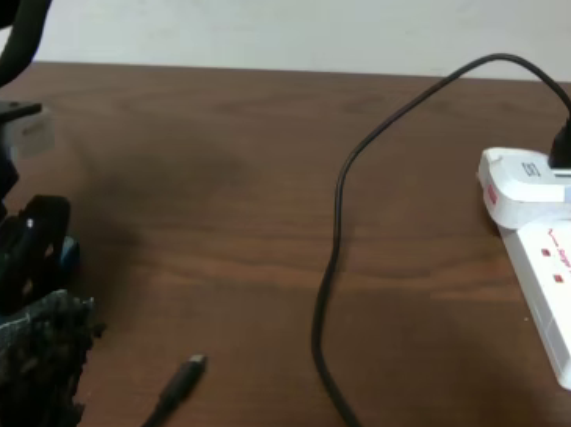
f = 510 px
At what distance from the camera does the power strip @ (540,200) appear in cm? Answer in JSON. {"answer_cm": 32.6}
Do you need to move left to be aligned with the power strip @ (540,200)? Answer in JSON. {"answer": false}
